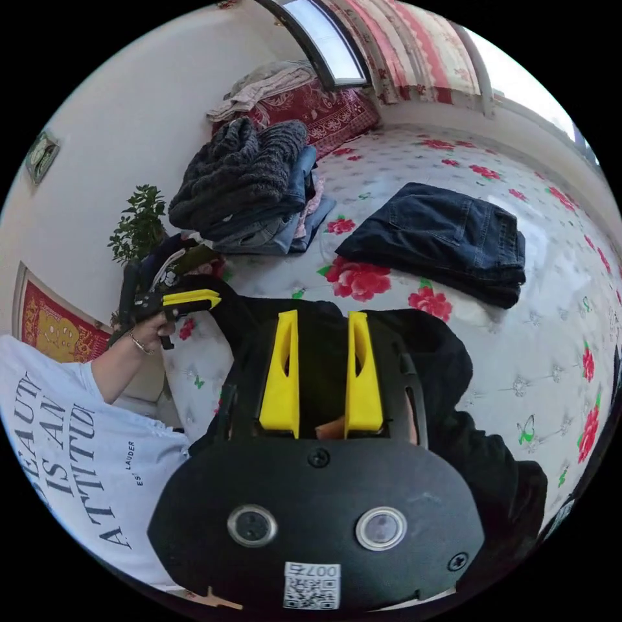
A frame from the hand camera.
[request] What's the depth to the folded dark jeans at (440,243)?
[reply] Approximately 25.3 cm
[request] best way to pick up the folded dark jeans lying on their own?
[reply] Support from underneath, keep folds together
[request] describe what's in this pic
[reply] A gripper with yellow fingers holds black fabric over a floral-covered bed with folded clothes on it, while a person in a white printed T-shirt stands at the left.
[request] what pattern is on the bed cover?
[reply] It has red flowers with green leaves on a white background.
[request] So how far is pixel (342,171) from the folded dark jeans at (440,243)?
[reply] Approximately 60.4 cm
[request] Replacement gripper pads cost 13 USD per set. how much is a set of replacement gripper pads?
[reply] A set costs 13 USD.
